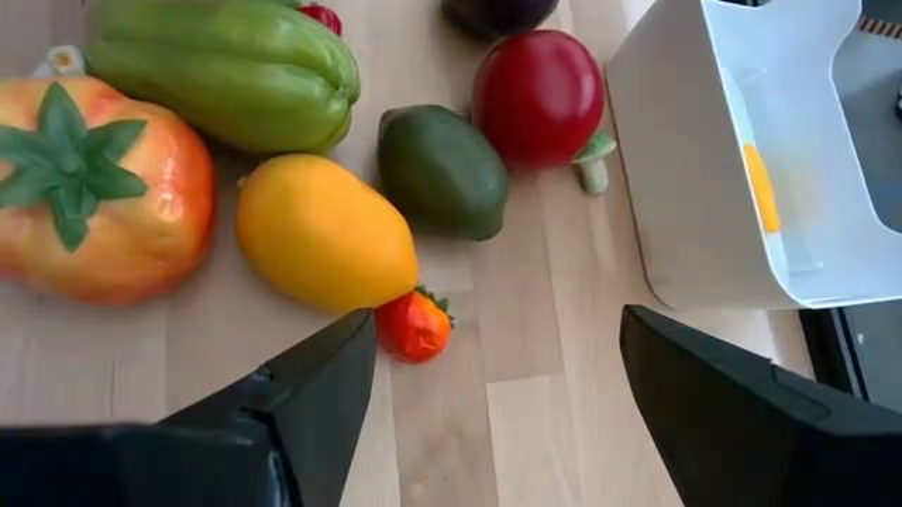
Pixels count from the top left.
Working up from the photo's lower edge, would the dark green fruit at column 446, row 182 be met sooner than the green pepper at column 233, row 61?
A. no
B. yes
B.
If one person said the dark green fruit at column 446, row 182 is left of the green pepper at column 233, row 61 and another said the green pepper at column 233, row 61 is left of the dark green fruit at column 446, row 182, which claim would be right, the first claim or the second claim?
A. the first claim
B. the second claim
B.
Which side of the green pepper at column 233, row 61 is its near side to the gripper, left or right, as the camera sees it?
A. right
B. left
A.
